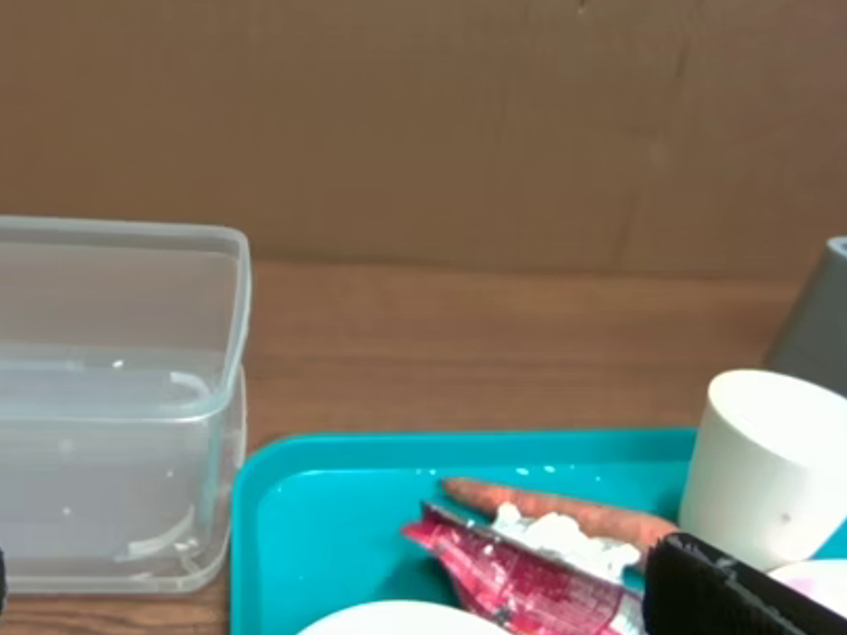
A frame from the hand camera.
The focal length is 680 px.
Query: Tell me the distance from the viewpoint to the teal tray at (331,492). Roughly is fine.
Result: 37 cm
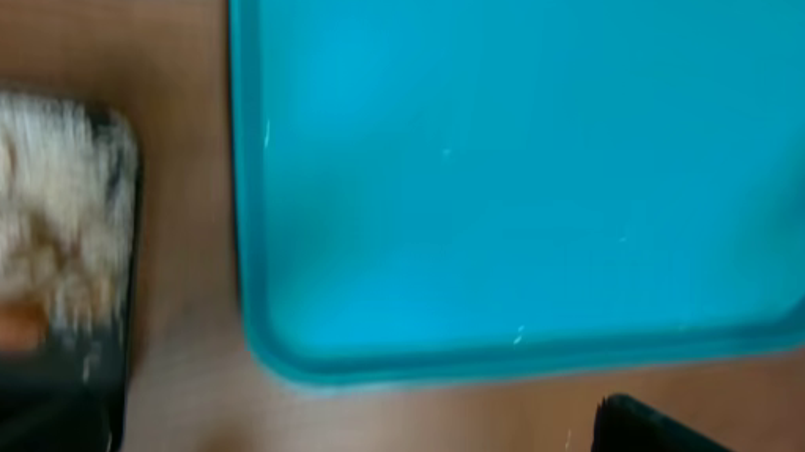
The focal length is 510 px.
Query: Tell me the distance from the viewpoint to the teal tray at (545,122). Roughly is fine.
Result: 29 cm
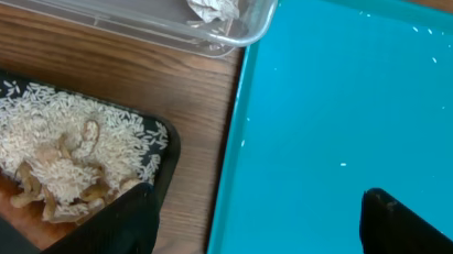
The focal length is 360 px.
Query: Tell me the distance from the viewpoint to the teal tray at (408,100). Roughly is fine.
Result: 36 cm
